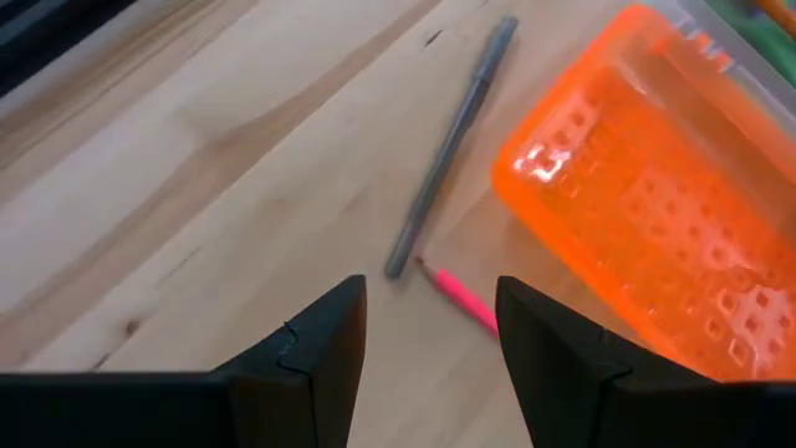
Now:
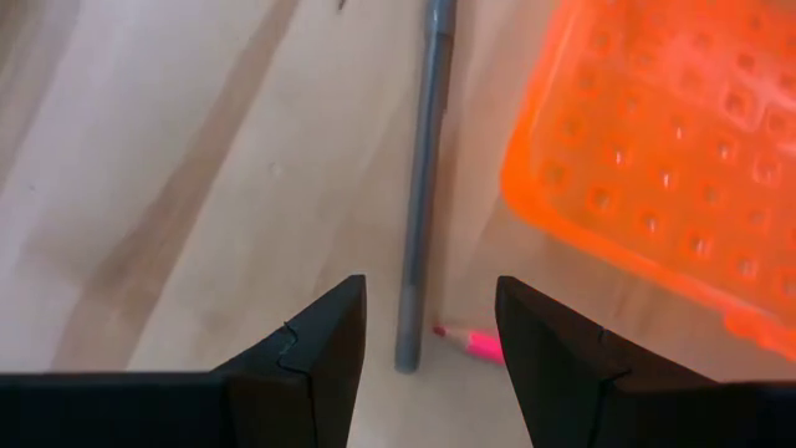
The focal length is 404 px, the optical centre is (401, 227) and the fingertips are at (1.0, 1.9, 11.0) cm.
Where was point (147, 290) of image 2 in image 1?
[240, 162]
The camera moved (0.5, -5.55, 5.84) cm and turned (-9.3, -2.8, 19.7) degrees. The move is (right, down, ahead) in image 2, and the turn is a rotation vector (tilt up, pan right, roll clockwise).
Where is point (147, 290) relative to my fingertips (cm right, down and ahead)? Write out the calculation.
Match in image 1: (240, 162)
Lens distortion: small
Corrected for the turn = (240, 162) rotated by (9.3, 2.8, -19.7) degrees = (234, 152)
Shift in y = 152 − 290 = -138 px
Pixels from centre = 152 − 227 = -75 px
Depth = (focal length × move down − pixels from centre × move ahead) / shift = (404 × (-5.55) − (-75) × 5.84) / (-138) = (-2242.2 − (-438)) / (-138) = -1804.2 / (-138) = 13.1 cm
Right of the camera = (x − centre x) × depth / focal length = (147 − 401) × 13.1 / 404 = -8.2 cm
Down from the camera = (y − centre y) × depth / focal length = (290 − 227) × 13.1 / 404 = 2.0 cm
Offset = (right, down, depth) − fingertips = (-8.2, 2.0, 13.1) − (1.0, 1.9, 11.0) = (-9.2, 0.1, 2.1) cm
Would closing now pinch that exact spot? no
